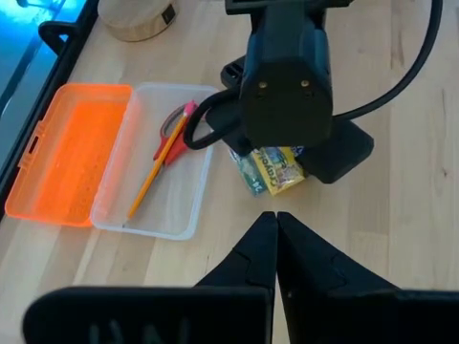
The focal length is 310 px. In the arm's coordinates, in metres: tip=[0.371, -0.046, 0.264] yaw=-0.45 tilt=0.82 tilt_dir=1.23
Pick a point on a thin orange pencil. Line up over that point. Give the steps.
Thin orange pencil: at (154, 171)
Going straight down, the gripper lands at: (285, 297)
Error right in the picture ~ -0.166 m
Error up in the picture ~ 0.160 m
Picture right, in the arm's axes = (cos(yaw), sin(yaw)) = (cos(-0.45), sin(-0.45)) = (0.900, -0.435)
Picture up, in the arm's axes = (-sin(yaw), cos(yaw)) = (0.435, 0.900)
Move = error right * picture right + error up * picture up = -0.166 * (0.900, -0.435) + 0.160 * (0.435, 0.900) = (-0.080, 0.216) m
Goal = tip + move = (0.371, -0.046) + (-0.080, 0.216) = (0.291, 0.170) m
Length of the move = sqrt((-0.080)**2 + 0.216**2) = 0.230 m
Lined up before moving (within 0.02 m)? 0.230 >= 0.02, so no
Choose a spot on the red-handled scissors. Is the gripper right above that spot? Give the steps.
Red-handled scissors: at (171, 129)
Going straight down, the gripper lands at: (285, 297)
Error right in the picture ~ -0.151 m
Error up in the picture ~ 0.229 m
Picture right, in the arm's axes = (cos(yaw), sin(yaw)) = (cos(-0.45), sin(-0.45)) = (0.900, -0.435)
Picture up, in the arm's axes = (-sin(yaw), cos(yaw)) = (0.435, 0.900)
Move = error right * picture right + error up * picture up = -0.151 * (0.900, -0.435) + 0.229 * (0.435, 0.900) = (-0.036, 0.272) m
Goal = tip + move = (0.371, -0.046) + (-0.036, 0.272) = (0.335, 0.226) m
Length of the move = sqrt((-0.036)**2 + 0.272**2) = 0.274 m
Lined up (within 0.02 m)? 0.274 >= 0.02, so no
